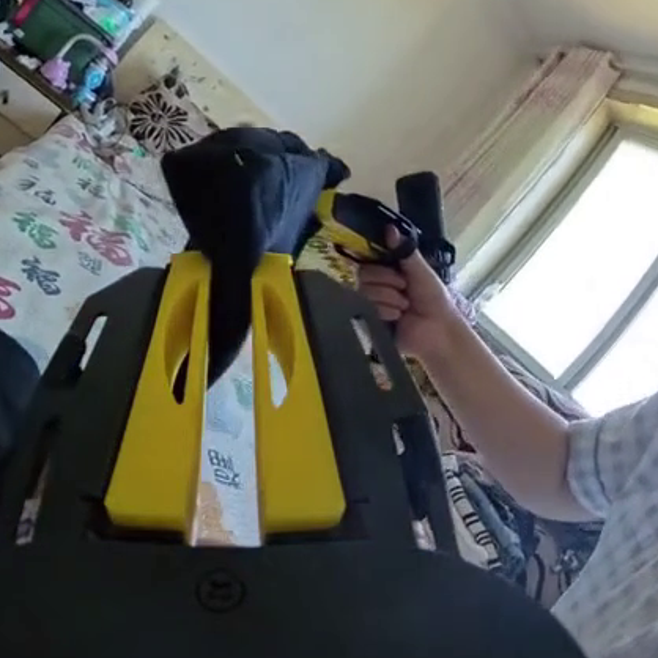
How far from the camera would you say the surface at (290, 491) is?
Around 0.07 m

Depth to the surface at (584, 164), please.
Around 2.77 m

Work out which of the surface at (101, 24) and the surface at (550, 133) is closer to the camera.
The surface at (101, 24)

Need the closer of the surface at (232, 93) and the surface at (123, 40) to the camera.
The surface at (123, 40)

Depth to the surface at (183, 10), please.
Around 1.95 m

Calculate the distance from the surface at (123, 40) to the surface at (183, 10).
Around 0.40 m

What's the spatial distance between the surface at (101, 24) and the surface at (290, 491)?
Around 2.40 m

